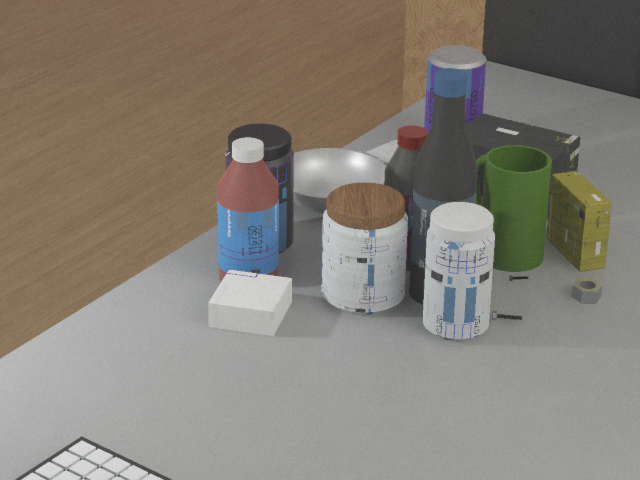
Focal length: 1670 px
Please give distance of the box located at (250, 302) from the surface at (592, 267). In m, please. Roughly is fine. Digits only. 0.4
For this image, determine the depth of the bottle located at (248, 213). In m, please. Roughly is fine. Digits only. 1.6
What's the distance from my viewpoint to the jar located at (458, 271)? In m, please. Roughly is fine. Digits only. 1.5
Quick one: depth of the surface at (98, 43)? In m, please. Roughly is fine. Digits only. 4.3
